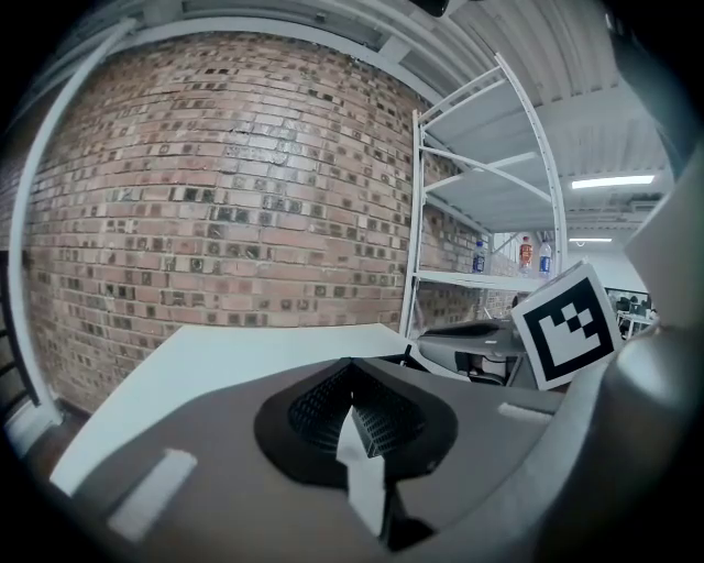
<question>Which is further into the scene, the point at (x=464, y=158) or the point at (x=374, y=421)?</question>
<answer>the point at (x=464, y=158)</answer>
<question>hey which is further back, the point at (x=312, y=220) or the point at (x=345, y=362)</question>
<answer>the point at (x=312, y=220)</answer>
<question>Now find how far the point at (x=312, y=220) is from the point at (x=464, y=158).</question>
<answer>approx. 65.5 cm</answer>
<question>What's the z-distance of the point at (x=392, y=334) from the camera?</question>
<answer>approx. 64.3 cm</answer>
